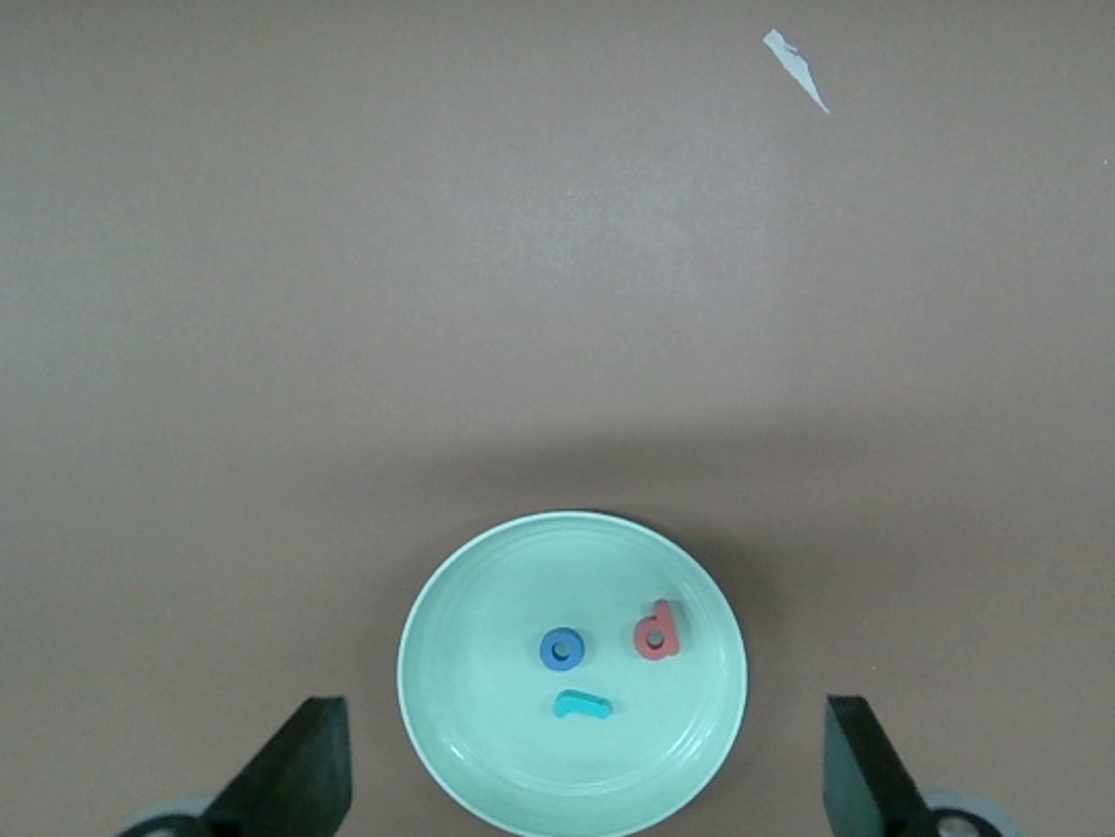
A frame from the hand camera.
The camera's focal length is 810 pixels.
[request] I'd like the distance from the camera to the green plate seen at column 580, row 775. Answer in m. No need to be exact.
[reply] Approx. 0.48 meters.
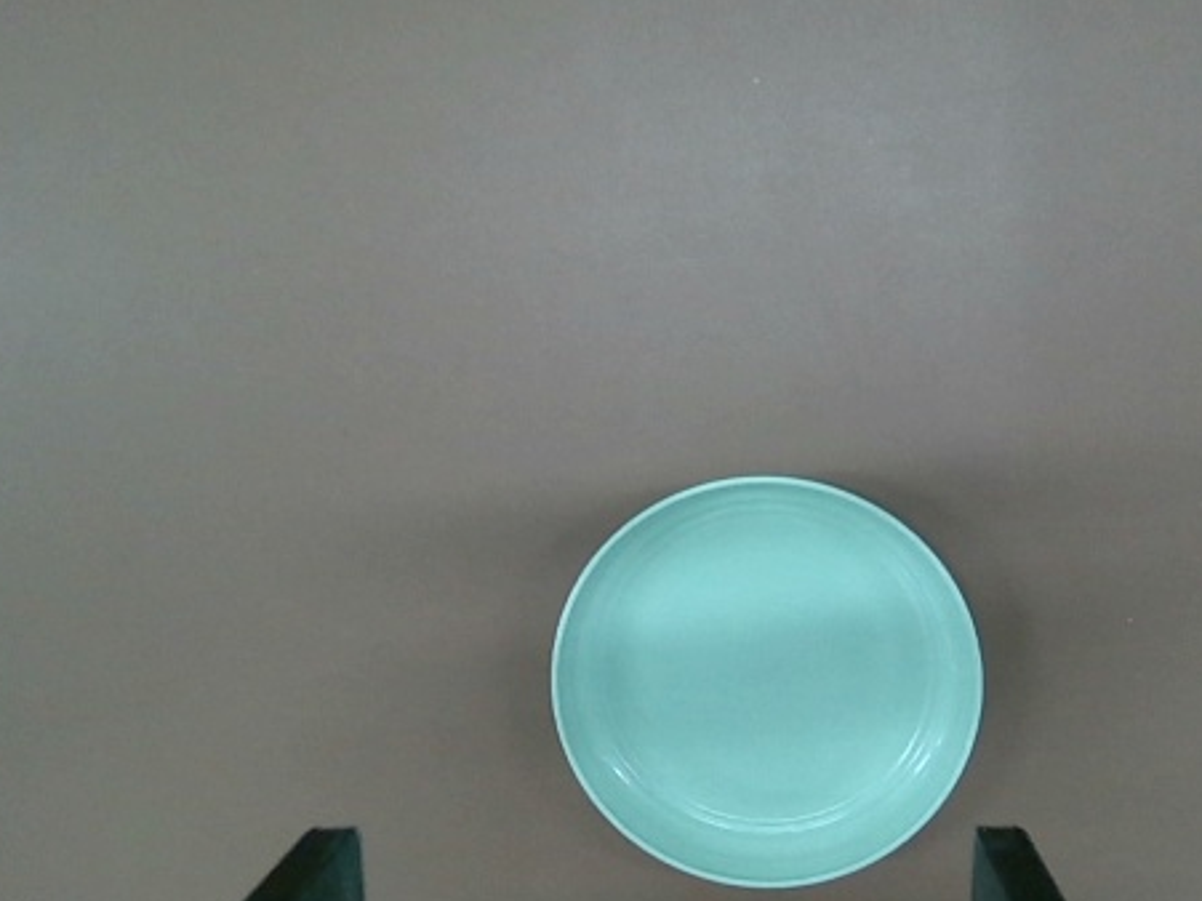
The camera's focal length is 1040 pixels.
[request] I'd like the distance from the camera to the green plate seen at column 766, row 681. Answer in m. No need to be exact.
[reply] Approx. 0.49 meters.
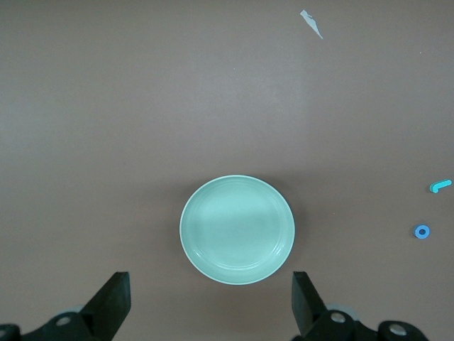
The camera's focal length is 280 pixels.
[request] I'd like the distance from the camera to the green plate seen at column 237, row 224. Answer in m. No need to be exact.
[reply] Approx. 0.49 meters.
